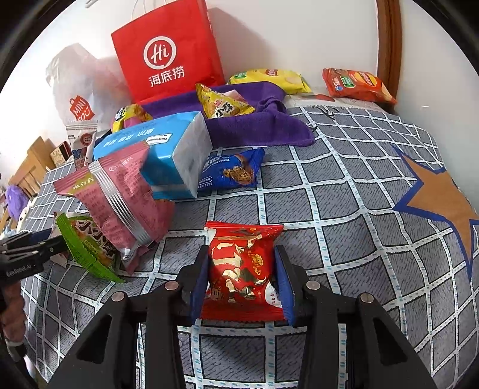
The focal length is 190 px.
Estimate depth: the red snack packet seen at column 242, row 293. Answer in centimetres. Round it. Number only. 9
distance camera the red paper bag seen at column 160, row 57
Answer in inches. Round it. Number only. 11
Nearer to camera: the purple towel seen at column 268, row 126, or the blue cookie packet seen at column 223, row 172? blue cookie packet
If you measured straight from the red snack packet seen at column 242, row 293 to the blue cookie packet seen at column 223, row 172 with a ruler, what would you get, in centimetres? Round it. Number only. 11
